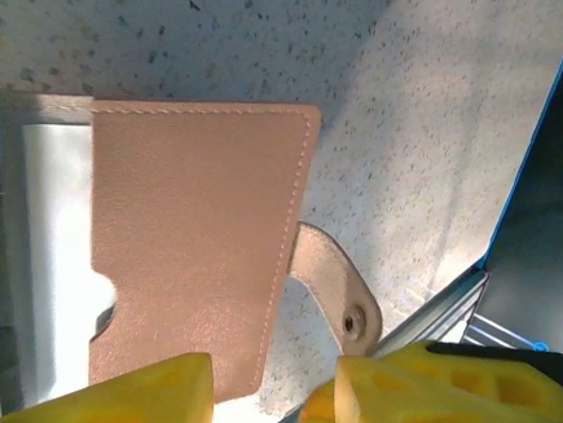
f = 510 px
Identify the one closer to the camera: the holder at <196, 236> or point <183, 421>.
point <183, 421>

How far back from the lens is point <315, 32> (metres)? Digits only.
0.176

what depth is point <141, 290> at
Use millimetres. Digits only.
134

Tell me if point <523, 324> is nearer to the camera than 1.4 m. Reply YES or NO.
YES

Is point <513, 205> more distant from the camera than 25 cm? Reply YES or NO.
YES

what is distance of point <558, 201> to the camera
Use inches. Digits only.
22.6

